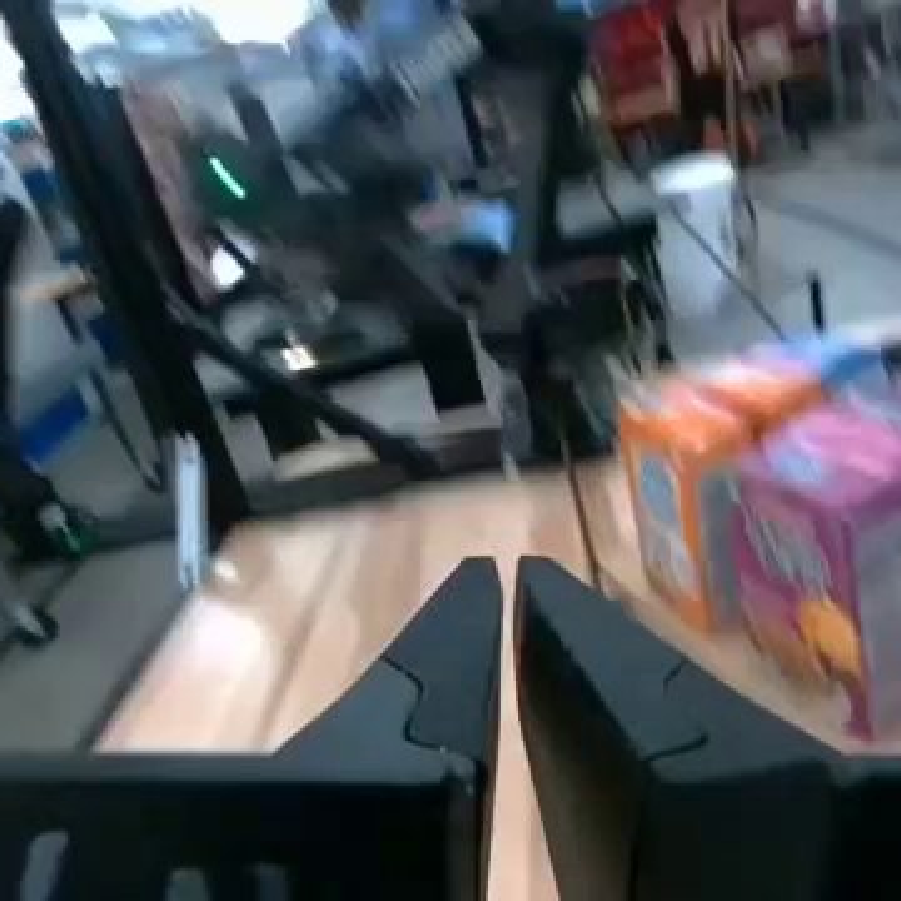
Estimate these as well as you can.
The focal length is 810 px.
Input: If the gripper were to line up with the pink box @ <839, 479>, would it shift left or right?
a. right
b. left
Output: a.
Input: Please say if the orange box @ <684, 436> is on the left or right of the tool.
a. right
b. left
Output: a.
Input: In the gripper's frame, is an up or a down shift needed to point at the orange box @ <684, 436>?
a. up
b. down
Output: b.
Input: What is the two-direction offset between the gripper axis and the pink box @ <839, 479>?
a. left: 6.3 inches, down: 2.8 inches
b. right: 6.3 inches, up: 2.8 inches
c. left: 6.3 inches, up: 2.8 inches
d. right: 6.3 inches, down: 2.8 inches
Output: d.
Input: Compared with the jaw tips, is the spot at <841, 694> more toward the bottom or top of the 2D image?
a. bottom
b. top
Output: a.
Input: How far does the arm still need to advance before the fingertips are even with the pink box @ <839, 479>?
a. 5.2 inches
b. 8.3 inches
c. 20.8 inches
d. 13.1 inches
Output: b.
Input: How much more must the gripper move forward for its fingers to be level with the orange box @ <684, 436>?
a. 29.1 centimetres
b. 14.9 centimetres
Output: a.
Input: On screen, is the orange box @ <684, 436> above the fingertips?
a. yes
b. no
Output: a.
